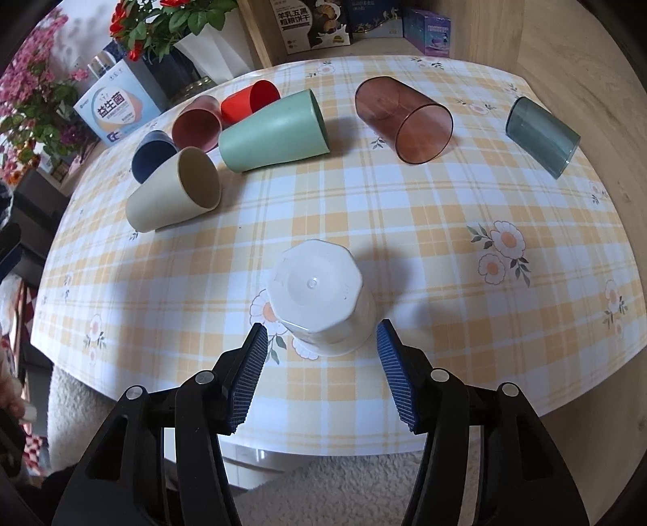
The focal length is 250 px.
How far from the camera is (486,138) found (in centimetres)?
22.6

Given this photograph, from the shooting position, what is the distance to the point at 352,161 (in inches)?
9.44

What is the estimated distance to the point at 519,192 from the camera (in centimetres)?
19.1

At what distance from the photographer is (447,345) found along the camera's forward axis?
0.515ft

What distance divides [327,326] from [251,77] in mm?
501

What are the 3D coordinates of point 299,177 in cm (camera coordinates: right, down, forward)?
(-2.0, -9.3, 24.3)

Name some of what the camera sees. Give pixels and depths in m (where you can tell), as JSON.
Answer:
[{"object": "beige cup", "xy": [174, 190], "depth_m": 0.193}, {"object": "tabletop", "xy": [404, 211], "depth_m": 0.206}, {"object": "clear grey tumbler", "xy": [542, 136]}, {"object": "green cup", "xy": [275, 134], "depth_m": 0.207}, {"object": "clear brown tumbler", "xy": [404, 119]}, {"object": "white faceted cup", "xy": [324, 300], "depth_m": 0.119}]

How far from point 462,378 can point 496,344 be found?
0.04 meters

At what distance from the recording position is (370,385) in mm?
158

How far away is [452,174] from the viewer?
0.21 m

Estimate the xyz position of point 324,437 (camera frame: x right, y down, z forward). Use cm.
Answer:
(0.4, 11.9, 14.8)

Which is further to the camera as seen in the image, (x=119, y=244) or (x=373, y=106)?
(x=119, y=244)

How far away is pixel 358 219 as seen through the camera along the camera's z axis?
211mm

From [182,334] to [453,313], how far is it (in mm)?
230

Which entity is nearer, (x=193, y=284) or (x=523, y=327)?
(x=523, y=327)

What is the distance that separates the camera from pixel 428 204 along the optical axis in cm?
20.4

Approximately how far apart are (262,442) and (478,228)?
24.9 centimetres
